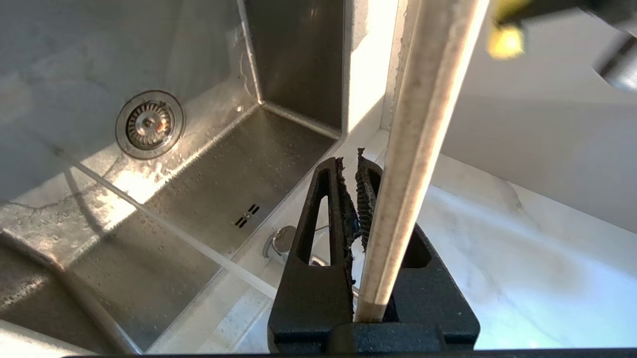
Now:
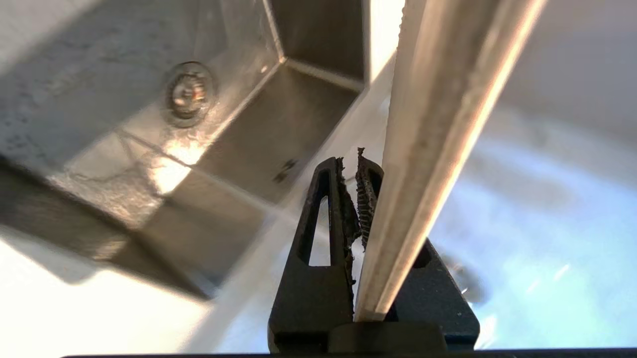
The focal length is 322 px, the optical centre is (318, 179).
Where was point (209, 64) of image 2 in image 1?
[179, 95]
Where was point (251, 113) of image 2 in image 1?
[220, 151]
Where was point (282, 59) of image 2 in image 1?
[260, 102]
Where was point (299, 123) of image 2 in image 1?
[270, 166]
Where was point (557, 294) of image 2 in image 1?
out of view
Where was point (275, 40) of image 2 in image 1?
[254, 82]
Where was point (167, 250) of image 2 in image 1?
[97, 296]
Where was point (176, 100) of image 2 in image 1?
[137, 129]
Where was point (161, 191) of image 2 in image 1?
[102, 226]
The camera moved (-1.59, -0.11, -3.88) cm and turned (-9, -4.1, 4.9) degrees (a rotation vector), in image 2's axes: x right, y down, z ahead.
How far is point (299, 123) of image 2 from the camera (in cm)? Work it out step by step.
Match in image 1: (270, 166)
Lens distortion: small
Corrected for the turn = (270, 166) rotated by (9, 4.1, -4.9) degrees = (290, 118)
Disparity in x = 290 - 299 = -9 px, too small to triangulate
Estimated depth ≈ 64.7 cm
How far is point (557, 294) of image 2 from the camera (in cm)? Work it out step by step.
Match in image 1: out of view, so can't triangulate
Estimated depth ≈ 52.9 cm
